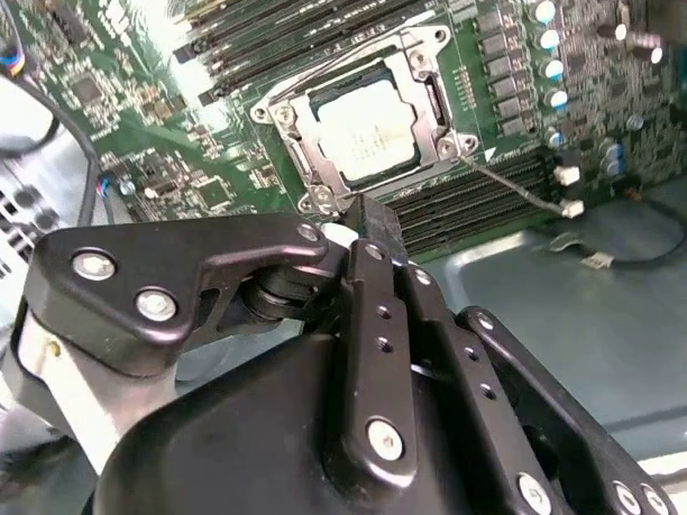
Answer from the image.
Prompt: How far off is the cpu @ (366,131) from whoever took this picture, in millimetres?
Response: The cpu @ (366,131) lies at roughly 221mm from the camera.

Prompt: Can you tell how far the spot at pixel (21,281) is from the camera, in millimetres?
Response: The spot at pixel (21,281) has a depth from the camera of 183mm.

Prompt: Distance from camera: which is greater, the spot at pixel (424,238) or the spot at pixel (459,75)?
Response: Ranking the spot at pixel (424,238) and the spot at pixel (459,75) by depth, the farther comes out as the spot at pixel (424,238).

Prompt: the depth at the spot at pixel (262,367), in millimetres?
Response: Looking through the camera, the spot at pixel (262,367) is about 73mm away.

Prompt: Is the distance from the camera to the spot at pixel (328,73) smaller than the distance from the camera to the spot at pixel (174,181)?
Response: Yes.

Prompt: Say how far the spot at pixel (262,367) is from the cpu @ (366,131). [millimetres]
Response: The distance from the spot at pixel (262,367) to the cpu @ (366,131) is 170mm.

